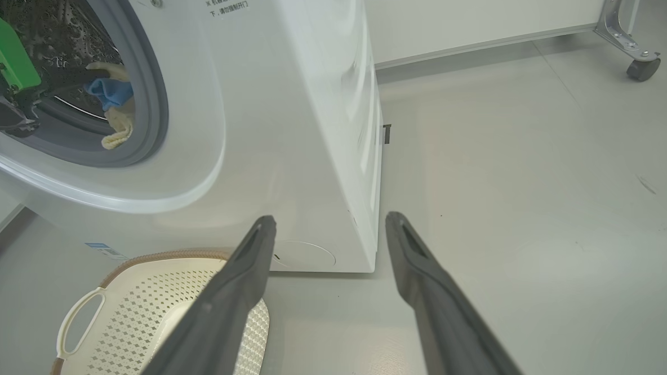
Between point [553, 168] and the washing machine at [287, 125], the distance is 0.50 m.
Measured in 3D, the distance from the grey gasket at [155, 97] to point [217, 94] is 0.08 m.
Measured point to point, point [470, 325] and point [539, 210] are 0.48 m apart.
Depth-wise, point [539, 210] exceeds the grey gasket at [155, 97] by 0.19 m.
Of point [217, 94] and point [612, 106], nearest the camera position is point [217, 94].
